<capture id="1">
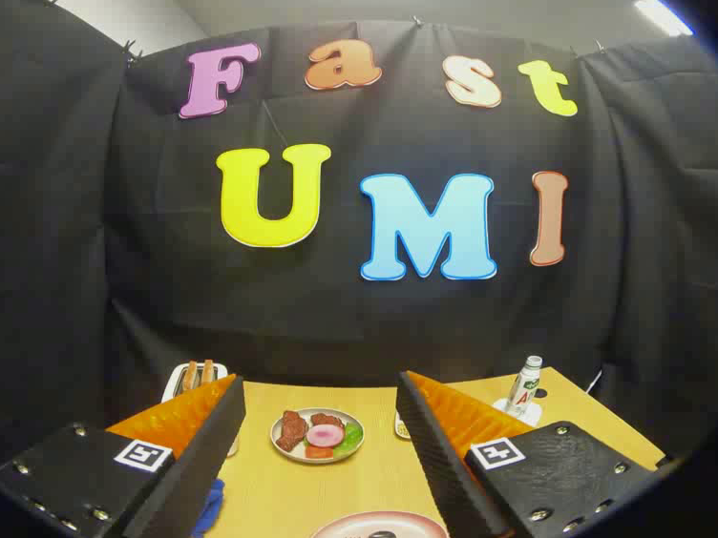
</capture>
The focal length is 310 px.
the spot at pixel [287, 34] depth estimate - 62.4 centimetres.
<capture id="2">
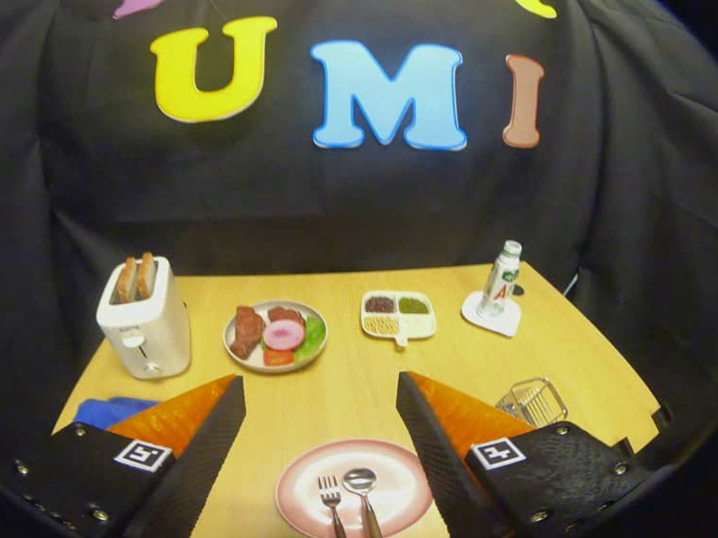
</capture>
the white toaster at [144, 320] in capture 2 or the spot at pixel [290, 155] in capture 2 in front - The white toaster at [144, 320] in capture 2.
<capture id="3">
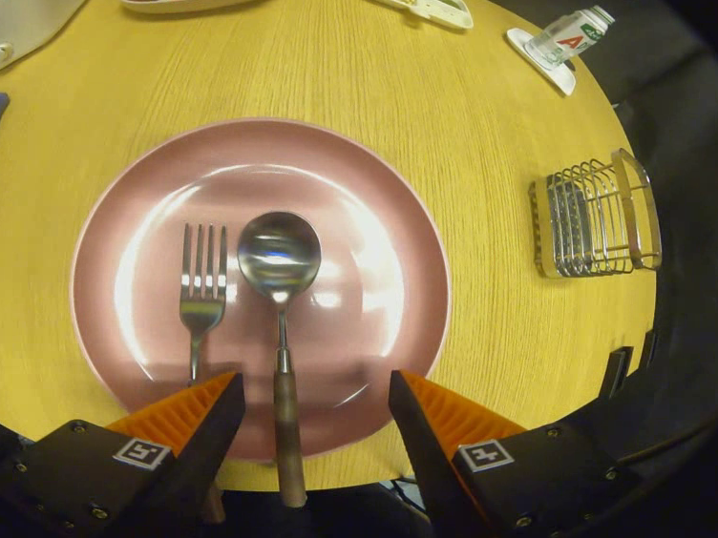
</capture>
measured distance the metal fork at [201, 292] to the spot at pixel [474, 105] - 28.4 centimetres.
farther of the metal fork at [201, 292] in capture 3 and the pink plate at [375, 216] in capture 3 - The pink plate.
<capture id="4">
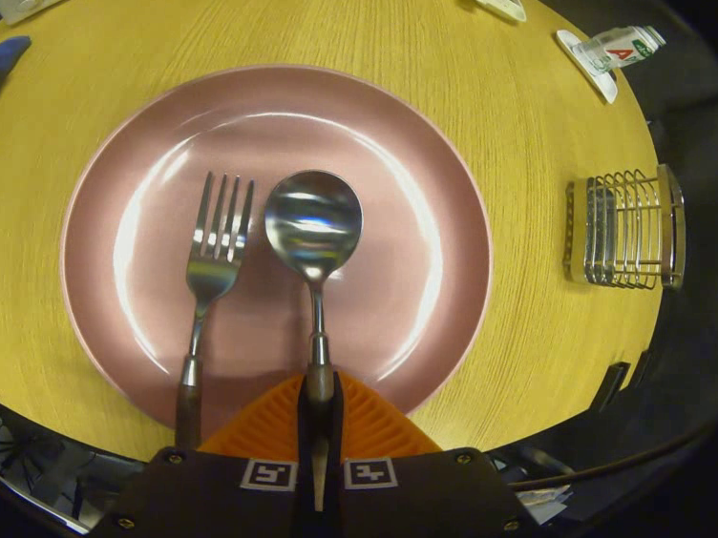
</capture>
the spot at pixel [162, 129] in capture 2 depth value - 51.0 centimetres.
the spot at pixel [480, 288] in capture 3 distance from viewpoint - 21.3 centimetres.
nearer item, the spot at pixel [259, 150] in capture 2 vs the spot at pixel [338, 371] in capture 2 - The spot at pixel [338, 371] in capture 2.
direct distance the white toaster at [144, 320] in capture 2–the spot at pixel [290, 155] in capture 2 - 48.1 centimetres.
